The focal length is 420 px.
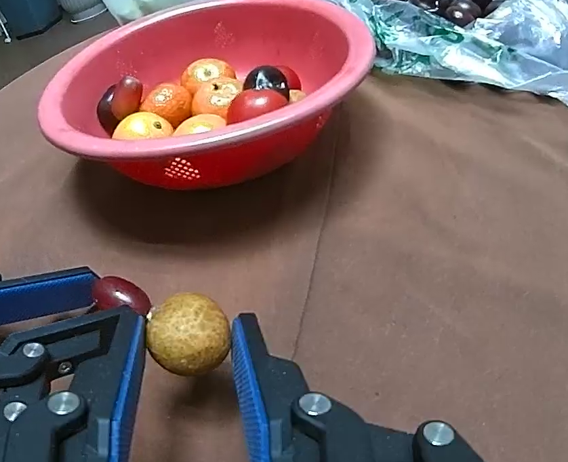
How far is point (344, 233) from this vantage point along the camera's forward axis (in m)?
0.184

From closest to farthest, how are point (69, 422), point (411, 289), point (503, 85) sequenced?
point (69, 422), point (411, 289), point (503, 85)

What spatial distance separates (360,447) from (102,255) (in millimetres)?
161

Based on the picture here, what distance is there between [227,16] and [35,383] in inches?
10.26

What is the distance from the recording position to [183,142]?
0.147 metres

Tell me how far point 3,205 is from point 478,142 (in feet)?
0.971

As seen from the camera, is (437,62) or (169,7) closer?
(437,62)

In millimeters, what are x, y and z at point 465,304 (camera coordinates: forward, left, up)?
(155, -74, -29)

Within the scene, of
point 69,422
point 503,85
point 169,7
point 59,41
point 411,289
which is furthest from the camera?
point 59,41

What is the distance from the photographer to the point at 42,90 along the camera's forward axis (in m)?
0.353

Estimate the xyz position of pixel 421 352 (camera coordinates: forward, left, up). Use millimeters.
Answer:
(145, -52, -44)

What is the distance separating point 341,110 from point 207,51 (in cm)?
10.8

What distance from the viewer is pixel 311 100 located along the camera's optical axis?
15.6 centimetres

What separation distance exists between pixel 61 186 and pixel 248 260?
140 mm

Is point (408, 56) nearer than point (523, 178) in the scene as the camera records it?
No

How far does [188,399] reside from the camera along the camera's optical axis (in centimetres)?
13.9

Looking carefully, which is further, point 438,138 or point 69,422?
point 438,138

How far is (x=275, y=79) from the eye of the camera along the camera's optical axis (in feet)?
0.652

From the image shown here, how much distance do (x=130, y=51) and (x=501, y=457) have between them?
0.305 m

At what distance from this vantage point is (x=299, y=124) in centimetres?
15.5

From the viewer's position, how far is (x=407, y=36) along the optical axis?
23.4 centimetres

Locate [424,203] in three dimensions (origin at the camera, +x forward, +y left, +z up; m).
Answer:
(0.191, -0.067, 0.012)

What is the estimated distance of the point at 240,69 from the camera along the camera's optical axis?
0.277m
